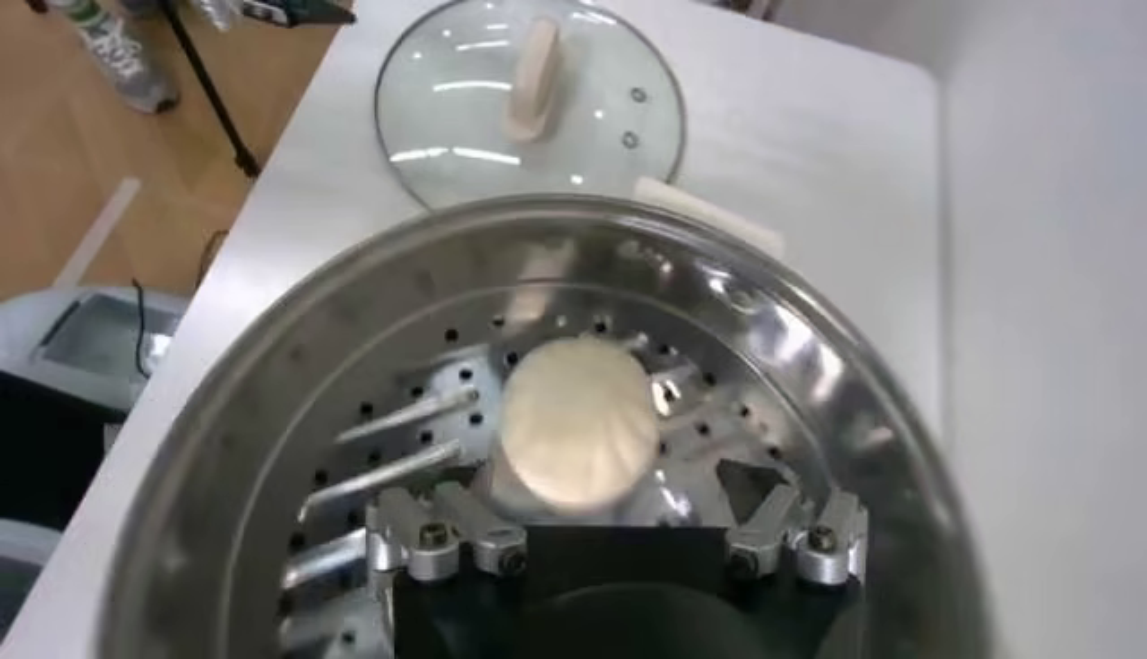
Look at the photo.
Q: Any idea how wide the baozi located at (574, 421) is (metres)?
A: 0.071m
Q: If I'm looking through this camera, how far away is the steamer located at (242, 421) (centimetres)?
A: 22.8cm
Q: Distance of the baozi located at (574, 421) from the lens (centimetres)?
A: 24.9cm
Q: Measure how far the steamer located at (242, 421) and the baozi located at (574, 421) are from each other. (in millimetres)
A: 130mm
